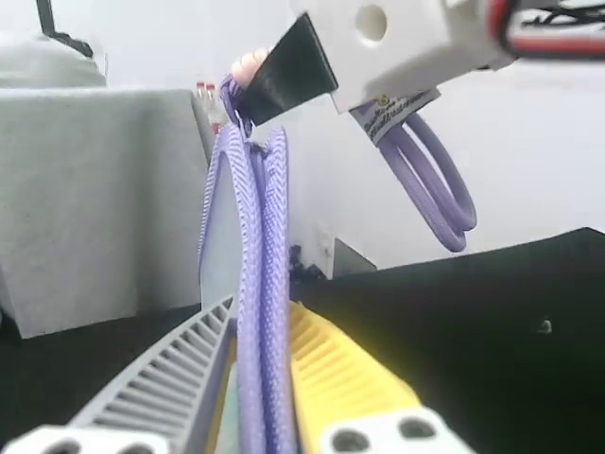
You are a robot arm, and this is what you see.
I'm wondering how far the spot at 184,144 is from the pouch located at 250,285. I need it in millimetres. 501
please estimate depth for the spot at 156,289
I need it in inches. 23.4
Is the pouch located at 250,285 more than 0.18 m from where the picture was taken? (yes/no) no
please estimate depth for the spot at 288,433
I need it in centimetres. 9.8
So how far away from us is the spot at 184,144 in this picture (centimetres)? 58.2
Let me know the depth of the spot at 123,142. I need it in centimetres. 53.4
